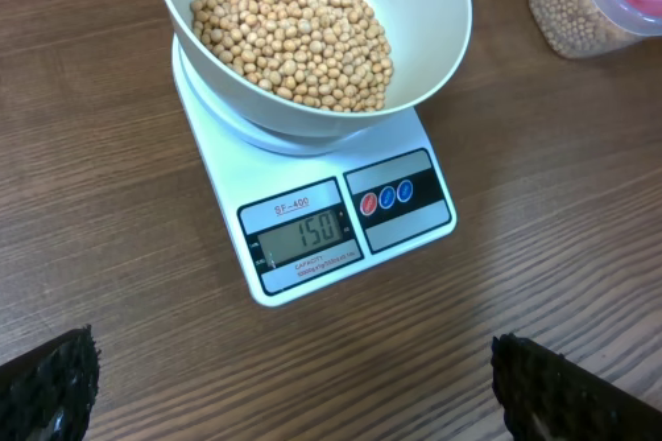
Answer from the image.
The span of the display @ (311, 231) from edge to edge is 1.9 centimetres.
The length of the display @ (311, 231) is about 5.0 centimetres.
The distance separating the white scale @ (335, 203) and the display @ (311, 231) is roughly 2.4 centimetres.
